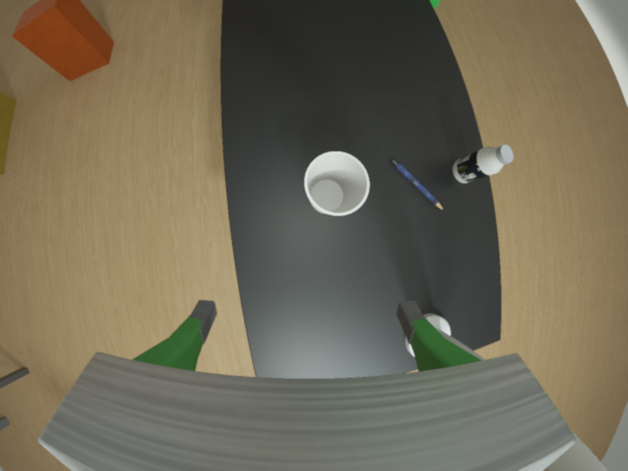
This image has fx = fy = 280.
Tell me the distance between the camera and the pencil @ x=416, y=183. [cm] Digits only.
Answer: 47.1
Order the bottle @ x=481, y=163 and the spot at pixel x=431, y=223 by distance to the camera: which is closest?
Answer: bottle @ x=481, y=163
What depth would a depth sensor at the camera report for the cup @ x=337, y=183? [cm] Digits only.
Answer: 46.4
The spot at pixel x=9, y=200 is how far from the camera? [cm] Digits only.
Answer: 109.8
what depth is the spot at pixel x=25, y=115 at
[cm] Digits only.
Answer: 111.1
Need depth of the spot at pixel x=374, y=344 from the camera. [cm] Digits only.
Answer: 46.9
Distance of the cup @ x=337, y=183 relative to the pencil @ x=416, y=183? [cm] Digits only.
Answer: 14.6
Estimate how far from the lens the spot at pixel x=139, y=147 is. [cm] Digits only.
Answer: 120.9
